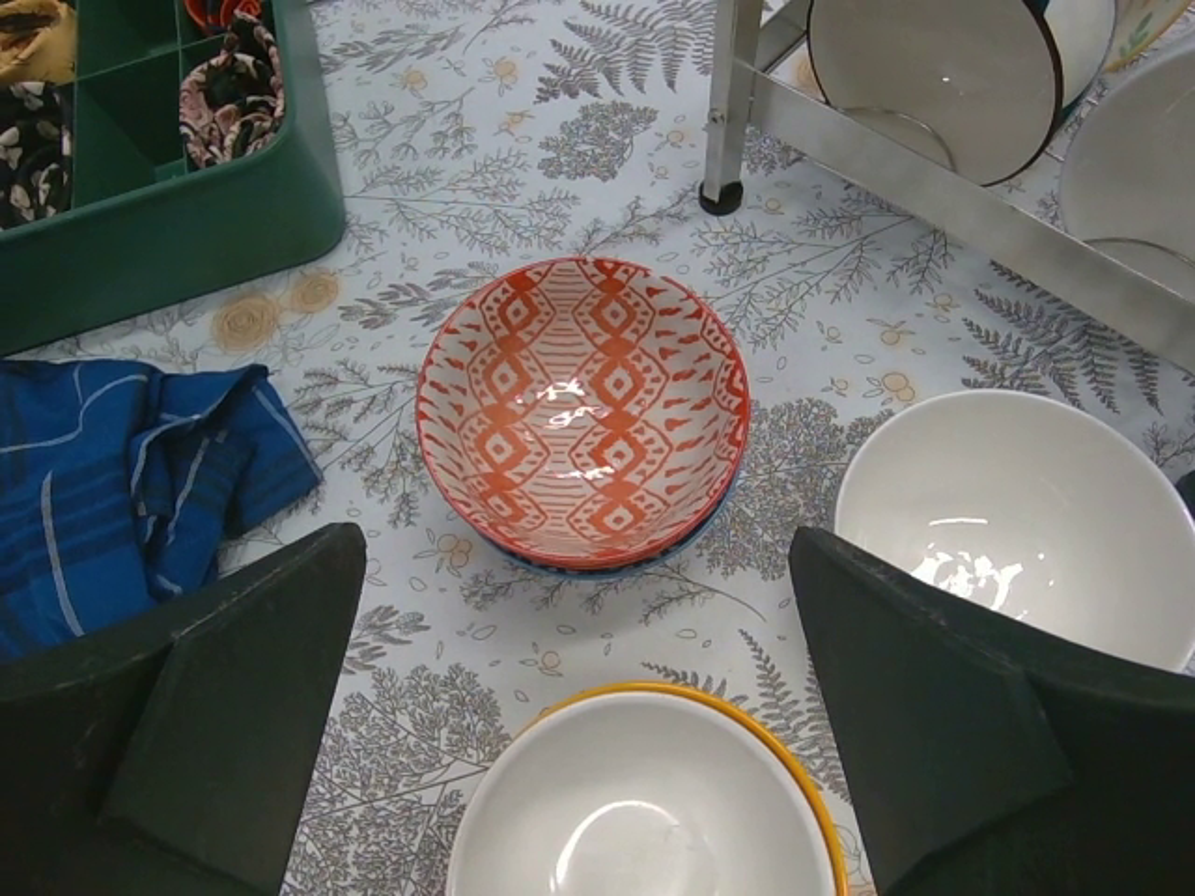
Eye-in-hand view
In this picture, how far from the camera is the red-white patterned bowl at <583, 419>, in mm? Digits only. Answer: 305
How wide does the red-white patterned bowl at <583, 419> measure, in mm? Digits only. Answer: 117
Need the farther of the white bowl at <645, 792> and the rack leg at <723, 195> from the camera. Answer: rack leg
